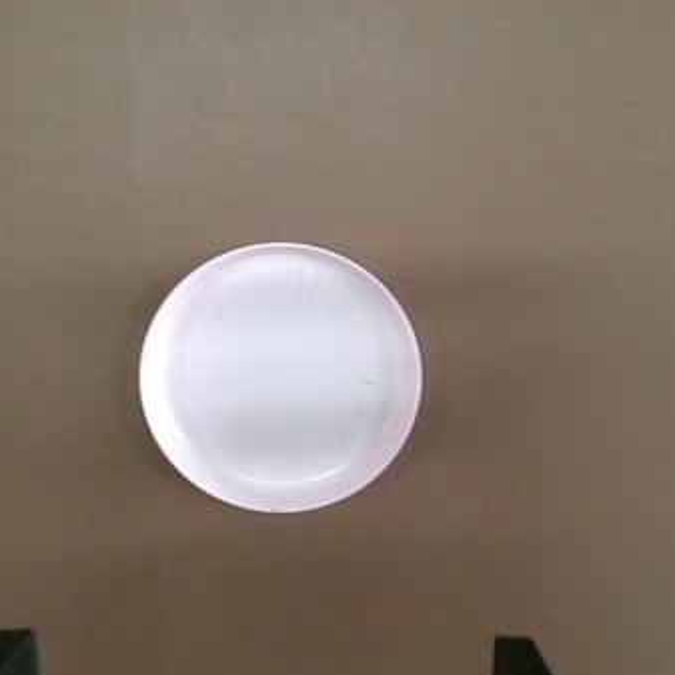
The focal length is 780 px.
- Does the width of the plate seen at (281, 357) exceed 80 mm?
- yes
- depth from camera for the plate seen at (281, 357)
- Its depth is about 20.7 in.
